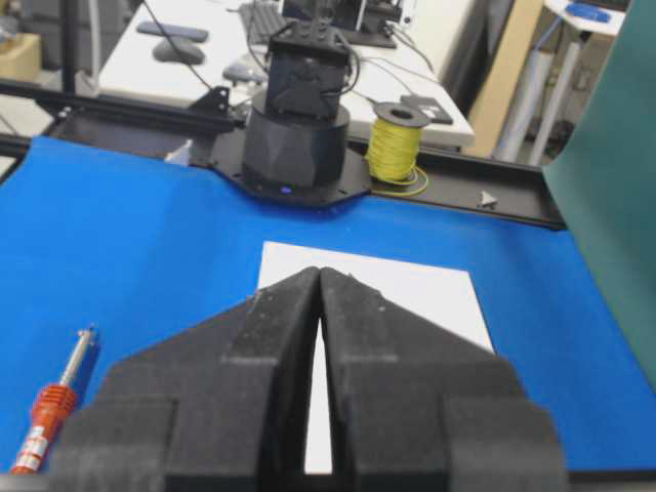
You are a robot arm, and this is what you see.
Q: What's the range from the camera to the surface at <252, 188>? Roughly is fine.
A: 69 cm.
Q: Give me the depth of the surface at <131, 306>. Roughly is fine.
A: 53 cm.
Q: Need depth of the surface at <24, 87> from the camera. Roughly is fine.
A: 87 cm.
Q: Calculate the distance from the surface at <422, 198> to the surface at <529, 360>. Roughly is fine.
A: 30 cm.
